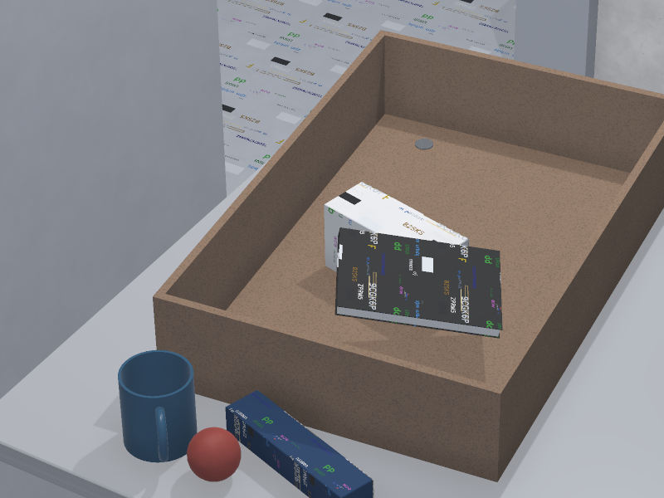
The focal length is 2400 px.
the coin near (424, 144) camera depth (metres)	3.00
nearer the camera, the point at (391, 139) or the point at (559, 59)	point at (391, 139)
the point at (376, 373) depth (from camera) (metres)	2.48
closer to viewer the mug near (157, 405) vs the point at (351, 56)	mug near (157, 405)
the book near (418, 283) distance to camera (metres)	2.61
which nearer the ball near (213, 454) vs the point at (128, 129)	ball near (213, 454)
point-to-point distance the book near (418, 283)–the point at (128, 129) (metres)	0.66
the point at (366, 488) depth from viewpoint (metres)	2.45
